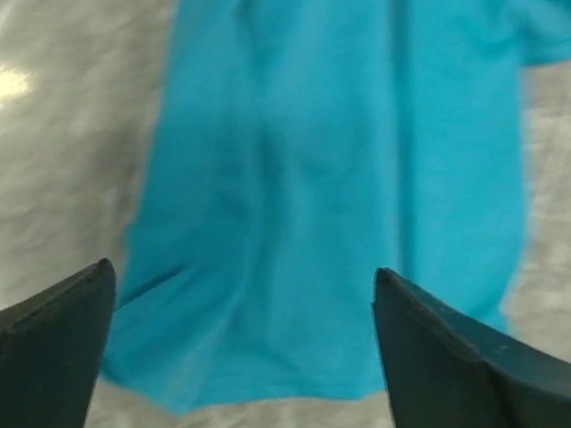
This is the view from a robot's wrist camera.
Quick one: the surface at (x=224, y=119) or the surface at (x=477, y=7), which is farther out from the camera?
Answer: The surface at (x=477, y=7).
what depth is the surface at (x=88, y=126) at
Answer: ~244 millimetres.
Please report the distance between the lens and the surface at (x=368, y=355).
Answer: ~329 millimetres.
